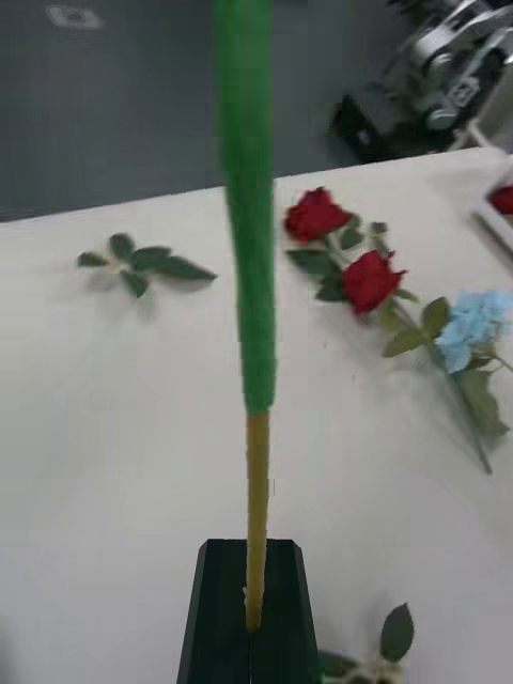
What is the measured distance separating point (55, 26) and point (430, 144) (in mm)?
1889

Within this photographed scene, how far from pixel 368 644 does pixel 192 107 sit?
2.024 metres

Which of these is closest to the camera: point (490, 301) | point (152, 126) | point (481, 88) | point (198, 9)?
point (490, 301)

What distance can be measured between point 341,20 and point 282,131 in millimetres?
1865

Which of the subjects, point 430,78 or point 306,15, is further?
point 306,15

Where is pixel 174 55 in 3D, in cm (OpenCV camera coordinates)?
(-38.7, -140.3, 202.3)

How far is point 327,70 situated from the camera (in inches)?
104.18

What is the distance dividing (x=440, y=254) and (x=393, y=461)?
1.355 ft

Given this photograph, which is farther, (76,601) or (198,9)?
(198,9)

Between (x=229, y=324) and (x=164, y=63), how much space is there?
199.2 centimetres

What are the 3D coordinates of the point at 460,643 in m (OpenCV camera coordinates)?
(0.192, 0.282, 0.387)

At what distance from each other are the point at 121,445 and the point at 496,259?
2.436 ft

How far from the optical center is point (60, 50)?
5.631 ft

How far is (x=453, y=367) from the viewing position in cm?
54.0

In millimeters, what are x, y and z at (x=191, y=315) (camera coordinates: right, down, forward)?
(-70, -29, 470)

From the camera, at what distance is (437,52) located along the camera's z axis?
1.878m

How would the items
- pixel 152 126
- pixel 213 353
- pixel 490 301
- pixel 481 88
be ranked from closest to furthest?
1. pixel 213 353
2. pixel 490 301
3. pixel 152 126
4. pixel 481 88

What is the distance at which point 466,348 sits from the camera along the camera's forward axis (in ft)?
1.714

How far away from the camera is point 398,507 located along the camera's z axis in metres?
0.438

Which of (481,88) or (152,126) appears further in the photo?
(481,88)

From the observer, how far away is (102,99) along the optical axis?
5.434 feet

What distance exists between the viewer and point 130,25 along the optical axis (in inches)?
78.89

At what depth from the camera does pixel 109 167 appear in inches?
58.63
